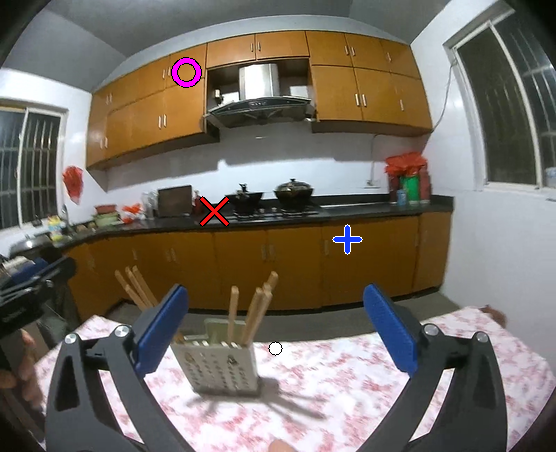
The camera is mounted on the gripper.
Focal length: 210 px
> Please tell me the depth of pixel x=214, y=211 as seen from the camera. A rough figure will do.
7 ft
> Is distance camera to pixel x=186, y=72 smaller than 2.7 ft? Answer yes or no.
no
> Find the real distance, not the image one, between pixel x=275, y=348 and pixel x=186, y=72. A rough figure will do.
7 ft
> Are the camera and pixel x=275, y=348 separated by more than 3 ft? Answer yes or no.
no
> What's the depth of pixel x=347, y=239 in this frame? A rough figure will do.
5 ft
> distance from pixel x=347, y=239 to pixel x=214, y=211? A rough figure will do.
4 ft
